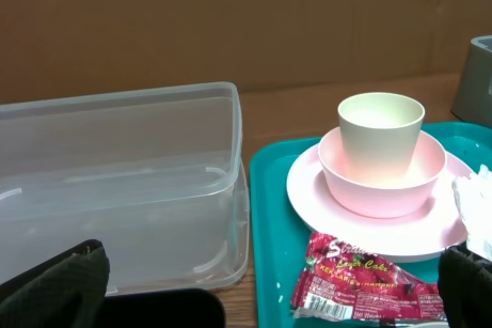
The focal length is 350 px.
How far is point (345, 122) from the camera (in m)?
0.310
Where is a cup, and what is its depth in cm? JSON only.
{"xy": [379, 115], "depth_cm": 34.3}
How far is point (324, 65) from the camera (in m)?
0.604
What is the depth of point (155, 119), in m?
0.390
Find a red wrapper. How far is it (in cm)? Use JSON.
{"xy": [353, 286], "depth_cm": 25.7}
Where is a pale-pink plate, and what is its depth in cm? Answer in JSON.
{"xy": [410, 237], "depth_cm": 29.6}
